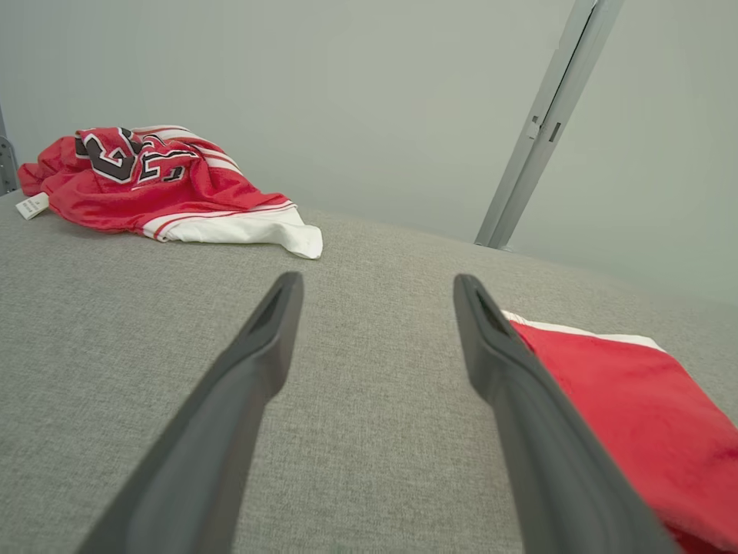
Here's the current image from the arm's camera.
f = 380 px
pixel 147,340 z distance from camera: 9.0 in
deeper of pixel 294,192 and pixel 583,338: pixel 294,192
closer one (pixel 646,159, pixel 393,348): pixel 393,348
